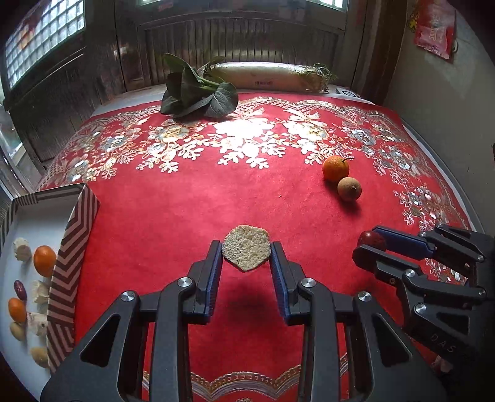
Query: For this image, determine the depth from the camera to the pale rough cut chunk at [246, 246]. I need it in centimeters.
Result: 11.4
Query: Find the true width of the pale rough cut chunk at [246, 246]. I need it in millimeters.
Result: 29
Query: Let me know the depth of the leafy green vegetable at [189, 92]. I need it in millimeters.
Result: 269
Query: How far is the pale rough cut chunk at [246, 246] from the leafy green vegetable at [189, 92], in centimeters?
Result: 27.5
